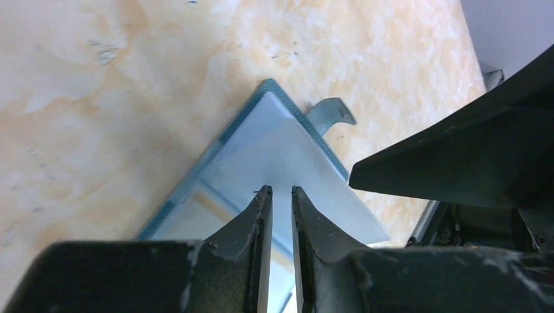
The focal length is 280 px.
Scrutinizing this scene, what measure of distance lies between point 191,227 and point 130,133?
0.06m

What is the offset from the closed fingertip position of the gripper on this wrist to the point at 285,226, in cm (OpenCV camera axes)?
(0.3, 2.7, 3.7)

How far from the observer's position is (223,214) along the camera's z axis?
0.16 m

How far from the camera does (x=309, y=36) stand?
0.704ft

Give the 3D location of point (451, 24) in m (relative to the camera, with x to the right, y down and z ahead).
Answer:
(0.227, -0.178, 0.374)

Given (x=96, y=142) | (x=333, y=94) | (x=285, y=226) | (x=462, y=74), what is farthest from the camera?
(x=462, y=74)

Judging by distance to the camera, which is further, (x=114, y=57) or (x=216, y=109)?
(x=216, y=109)

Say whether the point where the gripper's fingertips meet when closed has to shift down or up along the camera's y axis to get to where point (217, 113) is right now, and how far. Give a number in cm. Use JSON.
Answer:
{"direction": "up", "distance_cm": 4.5}

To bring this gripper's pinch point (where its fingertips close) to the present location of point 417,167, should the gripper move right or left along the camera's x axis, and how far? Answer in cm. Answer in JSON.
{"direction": "right", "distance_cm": 6.0}

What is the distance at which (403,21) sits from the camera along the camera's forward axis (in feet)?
0.98

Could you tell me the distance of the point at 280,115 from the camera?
191 millimetres

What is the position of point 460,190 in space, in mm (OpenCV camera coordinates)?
(82, 15, 128)

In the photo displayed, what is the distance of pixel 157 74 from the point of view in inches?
5.75

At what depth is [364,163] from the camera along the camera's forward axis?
5.03 inches

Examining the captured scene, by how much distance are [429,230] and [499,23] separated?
37.0 cm

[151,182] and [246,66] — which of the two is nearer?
[151,182]

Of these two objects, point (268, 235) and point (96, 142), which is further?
point (96, 142)

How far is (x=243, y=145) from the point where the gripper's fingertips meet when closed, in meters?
0.04

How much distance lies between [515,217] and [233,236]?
31.2 cm

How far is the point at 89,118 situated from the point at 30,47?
0.04 meters

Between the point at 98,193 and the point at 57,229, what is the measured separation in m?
0.02

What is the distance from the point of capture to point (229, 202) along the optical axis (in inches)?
6.51

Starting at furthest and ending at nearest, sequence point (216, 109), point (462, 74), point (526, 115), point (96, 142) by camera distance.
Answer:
point (462, 74) > point (216, 109) > point (96, 142) > point (526, 115)

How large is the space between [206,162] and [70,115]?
0.216ft

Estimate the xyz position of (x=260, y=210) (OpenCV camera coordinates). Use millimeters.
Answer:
(-8, 21, 109)

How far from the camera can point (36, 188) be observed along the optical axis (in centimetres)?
11.5

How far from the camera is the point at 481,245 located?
0.30 metres
